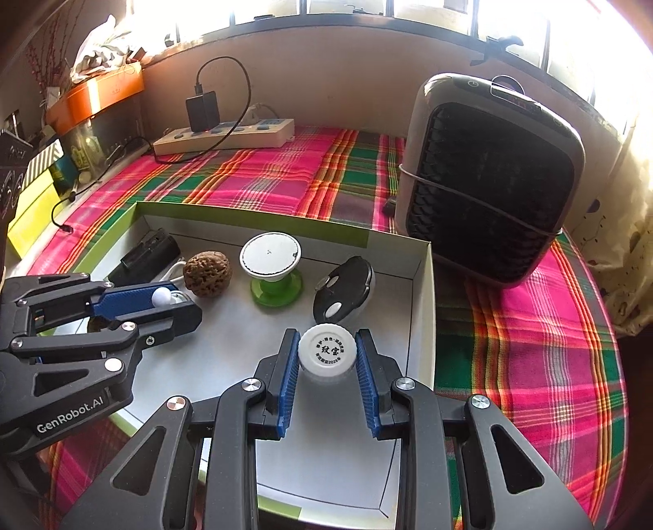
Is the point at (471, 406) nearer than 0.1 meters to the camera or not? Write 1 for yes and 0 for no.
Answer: 1
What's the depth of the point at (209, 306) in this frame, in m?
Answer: 0.147
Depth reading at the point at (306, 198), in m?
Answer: 0.225
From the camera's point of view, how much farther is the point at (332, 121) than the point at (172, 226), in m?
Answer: 0.194
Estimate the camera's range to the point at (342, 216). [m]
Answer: 0.207
